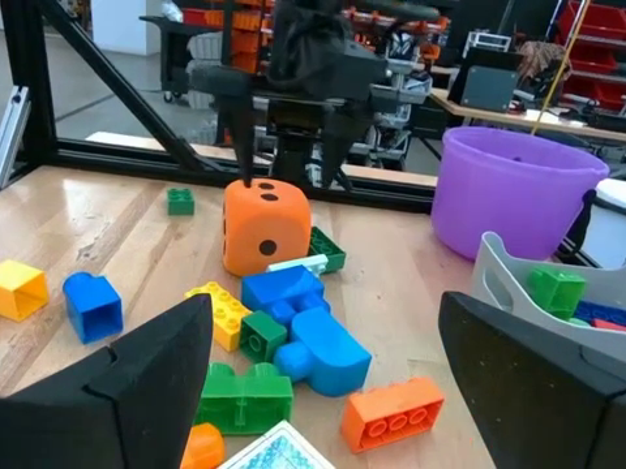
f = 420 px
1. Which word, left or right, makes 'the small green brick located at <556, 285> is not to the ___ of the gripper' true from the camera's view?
left
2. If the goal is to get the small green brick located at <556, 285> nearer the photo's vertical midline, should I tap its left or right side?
right
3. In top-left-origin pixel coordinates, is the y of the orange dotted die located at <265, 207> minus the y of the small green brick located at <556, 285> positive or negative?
negative
